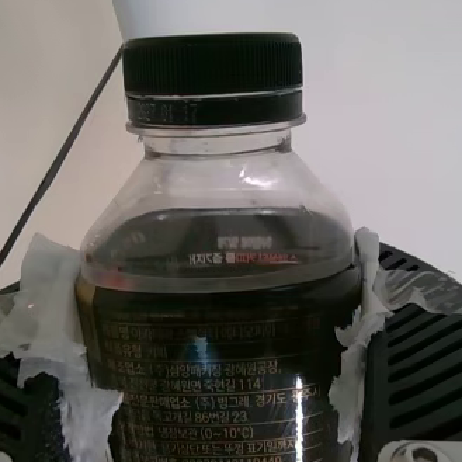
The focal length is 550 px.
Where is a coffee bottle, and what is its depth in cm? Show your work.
Pixel: (219, 378)
Endpoints: (79, 309), (353, 309)
Span in the image = 353 − 79 = 274 px
Actual span ≈ 5.0 cm
Depth = focal length × actual span / span in the image = 550 × 5.0 / 274 = 10.0 cm
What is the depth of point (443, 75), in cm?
50.0
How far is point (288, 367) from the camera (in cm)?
9.5
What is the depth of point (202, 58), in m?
0.09
